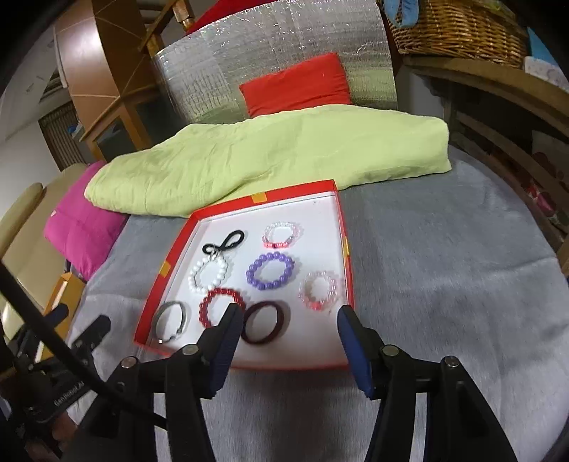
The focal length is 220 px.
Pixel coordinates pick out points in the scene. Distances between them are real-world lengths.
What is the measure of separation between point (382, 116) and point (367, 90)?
0.51 m

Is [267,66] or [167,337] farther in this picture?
[267,66]

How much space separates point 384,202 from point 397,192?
3.7cm

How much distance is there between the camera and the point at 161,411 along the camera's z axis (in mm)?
172

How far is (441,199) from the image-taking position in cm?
28.0

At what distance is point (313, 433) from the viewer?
0.14 meters

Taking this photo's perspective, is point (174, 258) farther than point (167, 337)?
Yes

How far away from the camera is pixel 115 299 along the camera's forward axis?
1.072 ft

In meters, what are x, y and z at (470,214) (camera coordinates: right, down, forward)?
(0.278, -0.054, 0.243)

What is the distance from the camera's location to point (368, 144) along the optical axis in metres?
0.32

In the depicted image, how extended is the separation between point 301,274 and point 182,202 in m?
0.31

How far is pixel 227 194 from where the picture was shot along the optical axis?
16.14 inches

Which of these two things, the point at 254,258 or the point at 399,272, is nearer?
the point at 399,272

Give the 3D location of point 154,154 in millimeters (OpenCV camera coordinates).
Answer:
(-391, -281, 509)

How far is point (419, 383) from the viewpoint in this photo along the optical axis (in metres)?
0.06

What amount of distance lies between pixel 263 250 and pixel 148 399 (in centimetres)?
24.7

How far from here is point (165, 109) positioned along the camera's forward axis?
2.569 ft
